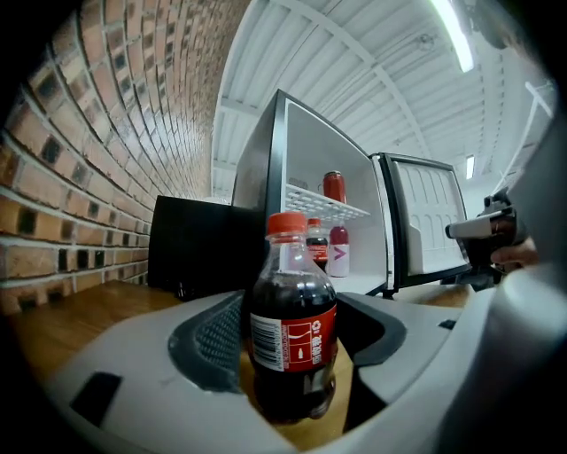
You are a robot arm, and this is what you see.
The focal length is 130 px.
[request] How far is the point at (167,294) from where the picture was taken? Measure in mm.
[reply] 282
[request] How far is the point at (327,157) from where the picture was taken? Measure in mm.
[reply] 404
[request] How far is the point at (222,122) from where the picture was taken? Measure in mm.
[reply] 1647
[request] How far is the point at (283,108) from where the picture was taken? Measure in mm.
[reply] 206
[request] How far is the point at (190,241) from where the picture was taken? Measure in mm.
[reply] 419
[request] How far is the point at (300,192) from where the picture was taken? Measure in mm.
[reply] 258
